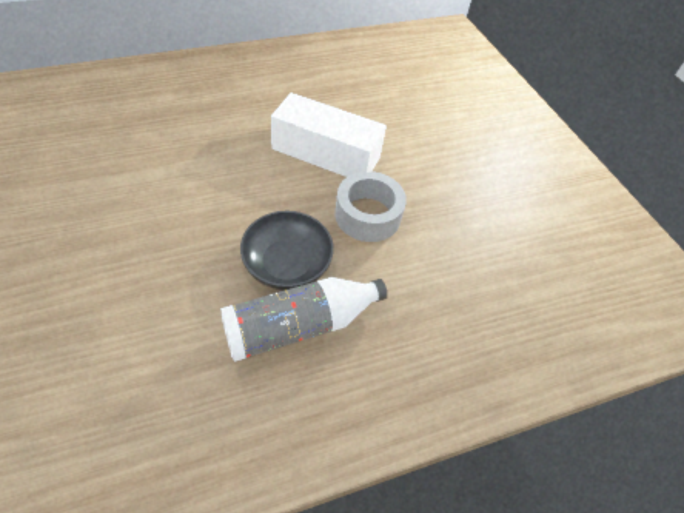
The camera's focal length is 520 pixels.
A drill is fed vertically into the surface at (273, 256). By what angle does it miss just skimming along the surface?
About 90 degrees
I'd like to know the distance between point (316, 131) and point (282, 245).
About 8.1 inches
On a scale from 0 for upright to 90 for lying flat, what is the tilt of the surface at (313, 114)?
About 90 degrees
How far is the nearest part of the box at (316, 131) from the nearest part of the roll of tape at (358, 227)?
About 0.6 inches
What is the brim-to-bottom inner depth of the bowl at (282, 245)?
About 1.3 inches
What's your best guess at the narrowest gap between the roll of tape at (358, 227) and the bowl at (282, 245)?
About 1.5 inches
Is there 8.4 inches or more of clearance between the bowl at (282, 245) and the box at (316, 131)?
No
